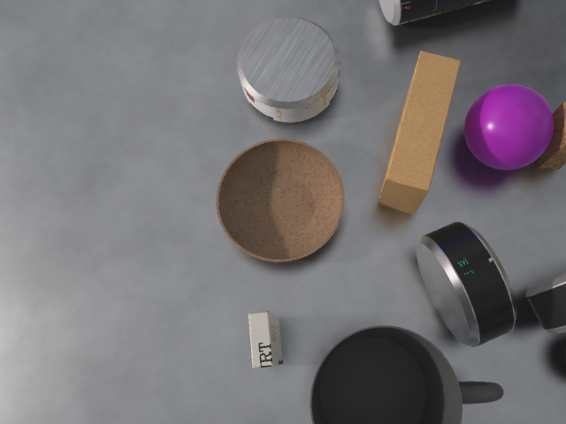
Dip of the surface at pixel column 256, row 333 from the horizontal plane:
0°
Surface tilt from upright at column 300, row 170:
65°
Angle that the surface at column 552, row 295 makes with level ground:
60°
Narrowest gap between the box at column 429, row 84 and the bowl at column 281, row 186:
1.1 inches
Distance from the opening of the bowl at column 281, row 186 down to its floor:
0.9 inches
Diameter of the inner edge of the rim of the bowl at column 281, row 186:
3.8 inches
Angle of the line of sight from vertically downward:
16°
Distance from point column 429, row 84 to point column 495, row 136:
2.5 inches
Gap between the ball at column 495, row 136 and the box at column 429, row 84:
0.7 inches
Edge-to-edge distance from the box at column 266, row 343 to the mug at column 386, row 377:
1.1 inches
